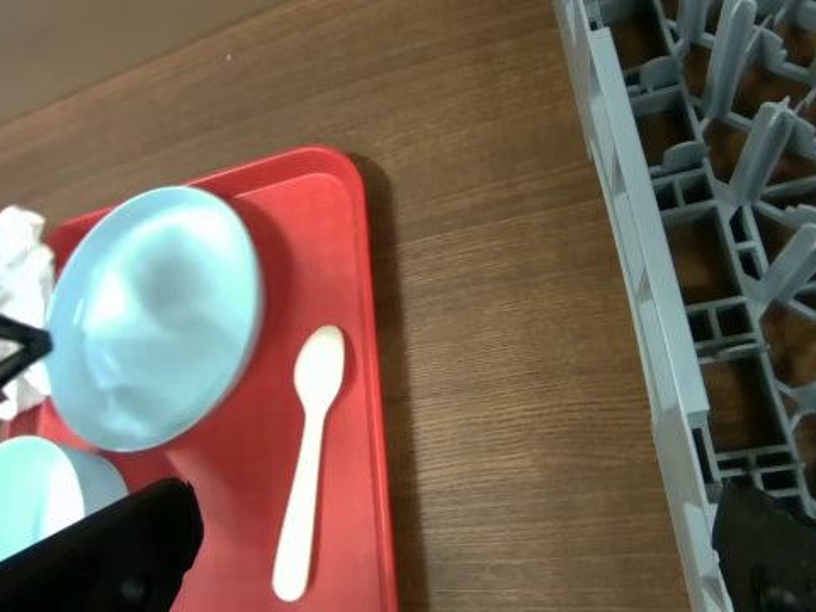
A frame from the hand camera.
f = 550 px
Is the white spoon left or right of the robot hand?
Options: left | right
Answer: left
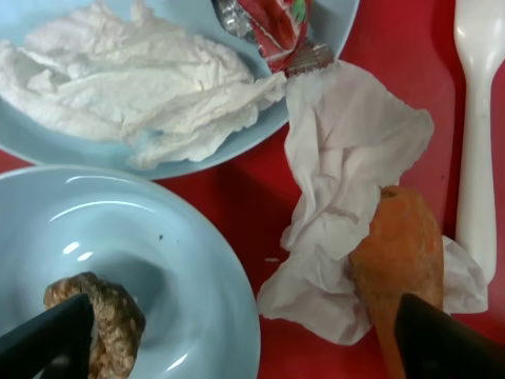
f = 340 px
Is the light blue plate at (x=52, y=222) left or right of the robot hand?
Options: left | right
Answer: left
